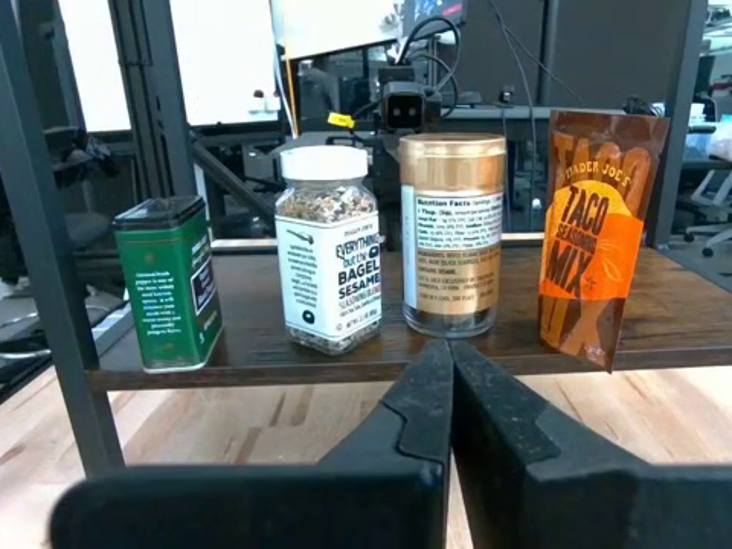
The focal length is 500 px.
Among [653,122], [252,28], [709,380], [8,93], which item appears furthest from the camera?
[252,28]

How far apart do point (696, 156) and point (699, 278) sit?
217.2 centimetres

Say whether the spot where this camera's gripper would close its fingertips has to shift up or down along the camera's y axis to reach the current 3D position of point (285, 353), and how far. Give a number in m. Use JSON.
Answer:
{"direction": "down", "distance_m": 0.026}

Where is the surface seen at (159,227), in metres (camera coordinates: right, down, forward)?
(-0.103, -0.023, 0.255)

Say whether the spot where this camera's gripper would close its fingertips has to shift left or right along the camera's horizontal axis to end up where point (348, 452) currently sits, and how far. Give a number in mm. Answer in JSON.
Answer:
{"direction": "left", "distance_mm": 21}

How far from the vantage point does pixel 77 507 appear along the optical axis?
0.036 m

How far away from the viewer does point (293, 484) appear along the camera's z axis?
0.035 metres

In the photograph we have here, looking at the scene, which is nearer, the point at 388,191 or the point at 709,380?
the point at 709,380

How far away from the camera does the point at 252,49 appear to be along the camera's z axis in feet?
10.367

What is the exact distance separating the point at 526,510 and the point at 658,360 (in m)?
0.255

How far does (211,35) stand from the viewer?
3.074m

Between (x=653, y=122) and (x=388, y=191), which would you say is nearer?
(x=653, y=122)

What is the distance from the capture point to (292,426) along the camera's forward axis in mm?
406

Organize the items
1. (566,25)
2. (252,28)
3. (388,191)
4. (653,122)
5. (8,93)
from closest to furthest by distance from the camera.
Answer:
(653,122) < (8,93) < (388,191) < (566,25) < (252,28)

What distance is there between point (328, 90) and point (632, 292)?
315.0 cm

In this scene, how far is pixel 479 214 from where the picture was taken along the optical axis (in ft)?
0.874

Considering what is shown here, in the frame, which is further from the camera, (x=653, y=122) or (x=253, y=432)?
(x=253, y=432)

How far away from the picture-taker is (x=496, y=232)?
0.912ft

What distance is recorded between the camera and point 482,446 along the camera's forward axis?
7.4cm

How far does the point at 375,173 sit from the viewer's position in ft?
1.844

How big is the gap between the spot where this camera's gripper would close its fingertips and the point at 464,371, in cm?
2.2

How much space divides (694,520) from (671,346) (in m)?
0.277

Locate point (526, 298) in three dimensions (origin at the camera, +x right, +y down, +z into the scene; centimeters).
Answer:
(11.3, 1.7, 34.0)

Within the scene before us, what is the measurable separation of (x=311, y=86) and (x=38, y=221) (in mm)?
3204

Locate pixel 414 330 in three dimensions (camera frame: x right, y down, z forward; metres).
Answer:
(0.030, 0.034, 0.305)

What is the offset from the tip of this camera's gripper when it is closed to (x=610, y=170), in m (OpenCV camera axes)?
(0.096, -0.068, 0.115)

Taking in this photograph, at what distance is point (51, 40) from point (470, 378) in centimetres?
265.7
